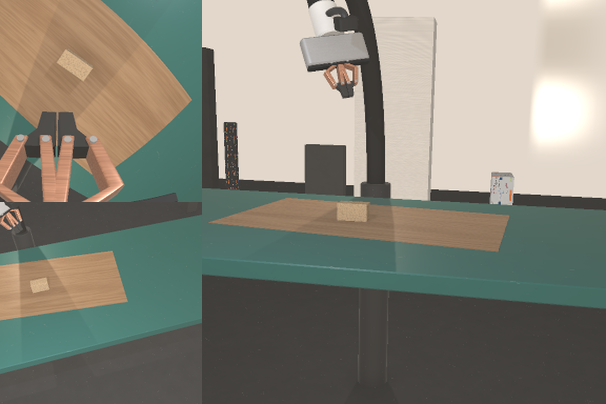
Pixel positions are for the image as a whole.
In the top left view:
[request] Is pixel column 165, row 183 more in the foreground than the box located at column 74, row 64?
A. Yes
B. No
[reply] B
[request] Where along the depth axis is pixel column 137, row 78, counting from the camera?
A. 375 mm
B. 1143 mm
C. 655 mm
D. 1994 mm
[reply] A
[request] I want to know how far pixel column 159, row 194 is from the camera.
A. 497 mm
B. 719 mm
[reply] A
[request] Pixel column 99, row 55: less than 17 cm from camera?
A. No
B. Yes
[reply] A
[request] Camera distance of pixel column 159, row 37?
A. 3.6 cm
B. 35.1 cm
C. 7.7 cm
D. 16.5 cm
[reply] B
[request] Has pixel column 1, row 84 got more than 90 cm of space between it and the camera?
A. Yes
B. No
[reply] B
